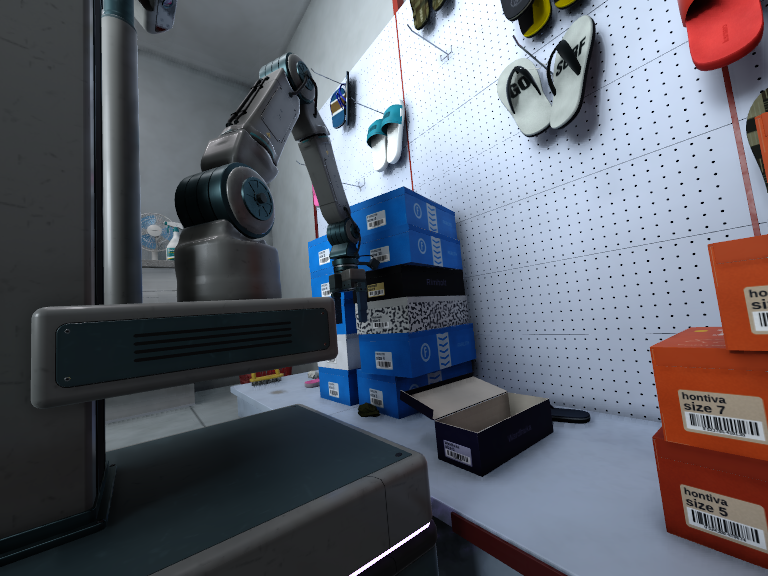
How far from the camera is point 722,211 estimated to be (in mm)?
643

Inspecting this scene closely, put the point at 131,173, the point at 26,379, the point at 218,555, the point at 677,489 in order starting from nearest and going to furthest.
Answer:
the point at 218,555
the point at 26,379
the point at 677,489
the point at 131,173

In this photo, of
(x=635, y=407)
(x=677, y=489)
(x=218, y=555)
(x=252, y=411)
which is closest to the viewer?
(x=218, y=555)

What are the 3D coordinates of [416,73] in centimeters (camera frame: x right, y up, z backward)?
(13.2, 87.2, -128.7)

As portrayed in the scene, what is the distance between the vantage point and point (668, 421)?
370 mm

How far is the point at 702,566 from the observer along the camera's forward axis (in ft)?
1.07

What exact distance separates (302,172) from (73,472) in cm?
225.5

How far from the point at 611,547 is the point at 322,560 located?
32.5 cm

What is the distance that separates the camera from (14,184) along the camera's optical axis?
31.1 cm

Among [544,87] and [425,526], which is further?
[544,87]

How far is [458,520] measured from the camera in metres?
0.44

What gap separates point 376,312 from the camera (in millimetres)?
919

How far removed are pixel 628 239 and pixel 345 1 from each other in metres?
2.01

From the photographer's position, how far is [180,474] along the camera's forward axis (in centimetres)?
41.8

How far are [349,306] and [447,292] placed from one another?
12.94 inches

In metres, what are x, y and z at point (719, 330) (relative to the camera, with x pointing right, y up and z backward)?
(0.499, -0.063, -0.471)

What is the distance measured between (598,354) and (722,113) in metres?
0.55

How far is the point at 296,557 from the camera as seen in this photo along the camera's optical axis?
29.7cm

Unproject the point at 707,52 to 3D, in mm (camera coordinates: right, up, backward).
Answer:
(551, 401, -539)

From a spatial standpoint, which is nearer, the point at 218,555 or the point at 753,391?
the point at 218,555

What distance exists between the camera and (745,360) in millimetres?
322

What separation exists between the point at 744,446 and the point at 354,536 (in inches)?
16.26

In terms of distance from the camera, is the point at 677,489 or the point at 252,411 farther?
the point at 252,411
